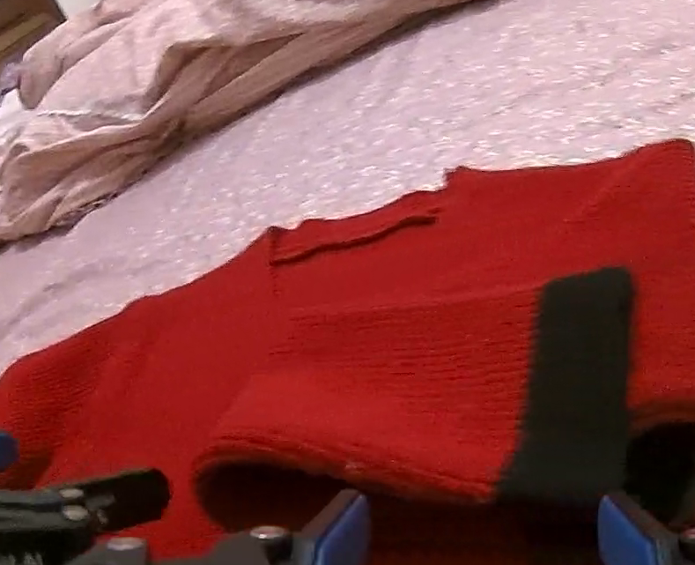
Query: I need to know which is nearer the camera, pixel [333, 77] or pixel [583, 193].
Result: Pixel [583, 193]
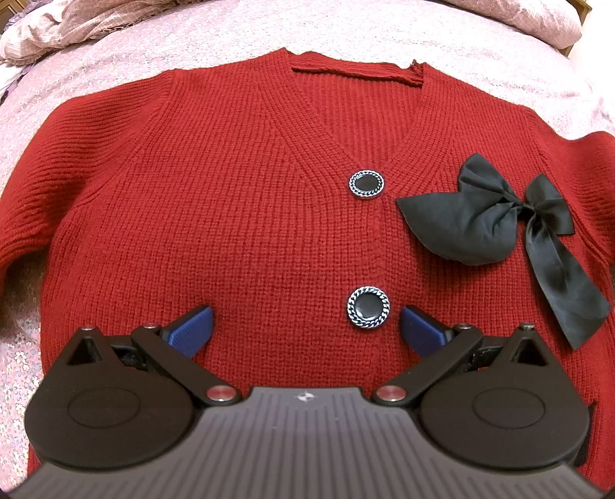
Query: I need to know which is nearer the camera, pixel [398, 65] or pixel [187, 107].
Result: Pixel [187, 107]
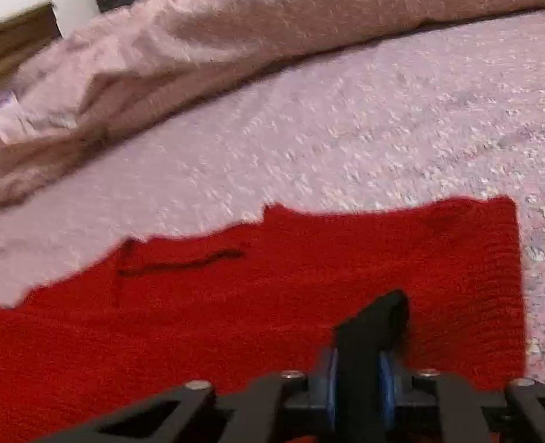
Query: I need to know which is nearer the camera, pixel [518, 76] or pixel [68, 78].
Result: Pixel [518, 76]
